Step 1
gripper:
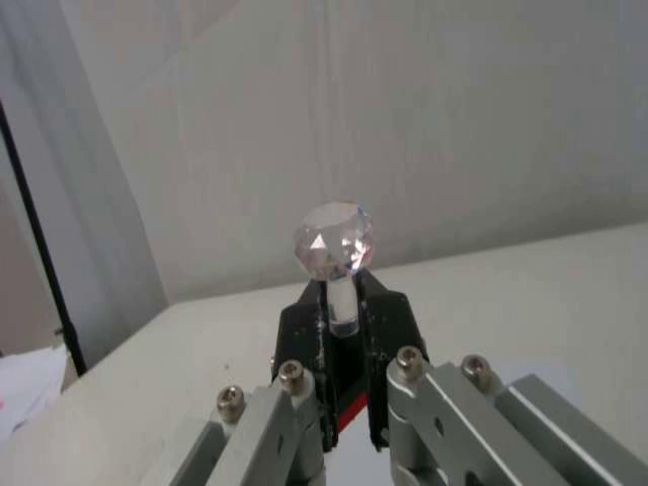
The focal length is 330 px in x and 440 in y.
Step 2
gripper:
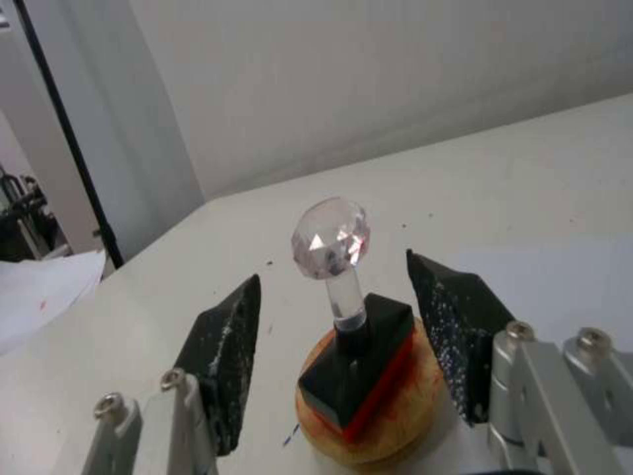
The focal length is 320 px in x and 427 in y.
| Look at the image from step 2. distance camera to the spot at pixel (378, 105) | 54.5 centimeters. |
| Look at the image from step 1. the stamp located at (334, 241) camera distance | 11.4 centimeters. |
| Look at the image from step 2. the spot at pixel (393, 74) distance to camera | 51.3 centimeters. |
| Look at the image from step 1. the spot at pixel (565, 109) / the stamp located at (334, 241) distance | 44.6 centimeters. |
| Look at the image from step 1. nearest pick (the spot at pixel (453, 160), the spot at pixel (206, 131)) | The spot at pixel (453, 160). |
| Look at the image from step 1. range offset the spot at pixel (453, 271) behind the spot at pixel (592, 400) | 22.1 centimeters. |
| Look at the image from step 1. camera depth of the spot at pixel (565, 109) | 41.4 centimeters. |
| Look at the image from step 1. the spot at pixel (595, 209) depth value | 43.3 centimeters. |
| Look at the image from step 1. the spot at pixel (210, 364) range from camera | 50.0 centimeters. |
